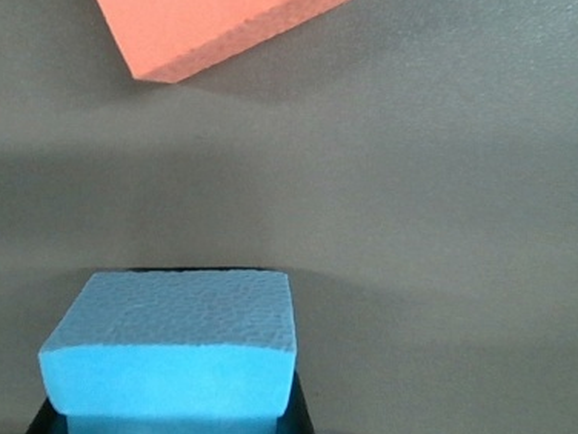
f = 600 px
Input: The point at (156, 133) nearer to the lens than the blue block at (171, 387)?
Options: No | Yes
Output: No
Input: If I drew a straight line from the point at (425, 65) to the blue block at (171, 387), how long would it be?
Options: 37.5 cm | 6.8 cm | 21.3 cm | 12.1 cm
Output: 12.1 cm
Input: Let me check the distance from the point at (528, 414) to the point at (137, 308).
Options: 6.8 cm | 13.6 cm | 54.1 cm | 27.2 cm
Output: 13.6 cm
